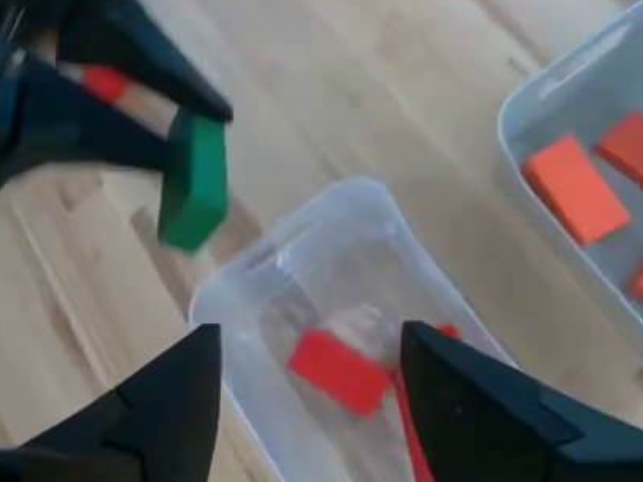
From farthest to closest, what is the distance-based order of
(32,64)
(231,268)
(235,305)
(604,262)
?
1. (235,305)
2. (604,262)
3. (231,268)
4. (32,64)

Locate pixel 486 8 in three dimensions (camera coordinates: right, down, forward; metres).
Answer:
(0.117, -0.166, 0.385)

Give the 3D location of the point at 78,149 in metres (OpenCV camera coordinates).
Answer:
(-0.082, -0.031, 0.166)

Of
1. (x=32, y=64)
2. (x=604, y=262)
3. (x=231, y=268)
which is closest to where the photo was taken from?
(x=32, y=64)

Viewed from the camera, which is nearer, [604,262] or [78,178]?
[604,262]

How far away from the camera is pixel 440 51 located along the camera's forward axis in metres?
0.385

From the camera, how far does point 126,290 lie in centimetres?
39.5

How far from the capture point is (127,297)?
39.4 cm

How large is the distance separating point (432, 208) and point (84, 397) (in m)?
0.300

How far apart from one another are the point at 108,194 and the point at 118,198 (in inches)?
0.42

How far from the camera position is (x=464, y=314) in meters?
0.346

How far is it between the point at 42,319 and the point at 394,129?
0.321 meters

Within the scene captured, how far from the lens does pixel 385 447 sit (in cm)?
33.8

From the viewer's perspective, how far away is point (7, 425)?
1.285 feet

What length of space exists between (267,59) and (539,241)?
9.56 inches

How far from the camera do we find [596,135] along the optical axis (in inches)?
13.80

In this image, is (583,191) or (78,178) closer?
(583,191)

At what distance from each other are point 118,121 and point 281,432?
0.828ft

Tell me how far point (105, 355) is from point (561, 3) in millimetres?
420

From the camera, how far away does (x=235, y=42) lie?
1.379 ft

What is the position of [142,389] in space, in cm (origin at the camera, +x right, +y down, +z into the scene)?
(-2.6, 2.2, 7.2)

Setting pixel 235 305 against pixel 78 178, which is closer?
pixel 235 305

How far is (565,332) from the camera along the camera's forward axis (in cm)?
33.4
